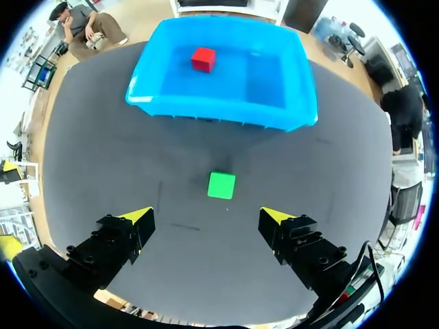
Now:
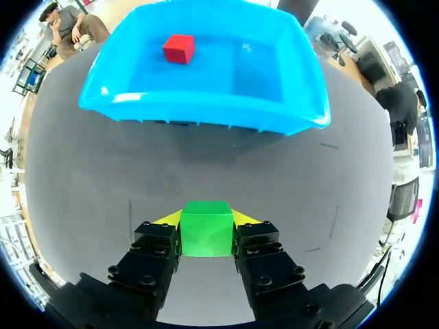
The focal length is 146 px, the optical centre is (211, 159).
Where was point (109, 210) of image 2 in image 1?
[139, 190]
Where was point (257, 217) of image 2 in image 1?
[263, 196]
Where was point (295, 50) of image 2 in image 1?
[295, 64]
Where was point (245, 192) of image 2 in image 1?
[254, 175]
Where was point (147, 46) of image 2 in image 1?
[173, 54]
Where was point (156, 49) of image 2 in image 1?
[184, 58]
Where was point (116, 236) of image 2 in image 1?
hidden
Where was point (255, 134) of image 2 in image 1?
[262, 130]
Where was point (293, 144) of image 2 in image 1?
[292, 139]
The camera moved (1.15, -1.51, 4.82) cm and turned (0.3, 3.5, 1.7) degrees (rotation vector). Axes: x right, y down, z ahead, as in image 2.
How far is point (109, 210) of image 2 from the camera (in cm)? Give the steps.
In image 1: (139, 190)
Lens distortion: too large to triangulate
Depth ≈ 15.1 cm
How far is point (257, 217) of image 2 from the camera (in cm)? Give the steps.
In image 1: (263, 196)
Lens distortion: too large to triangulate
Depth ≈ 15.4 cm
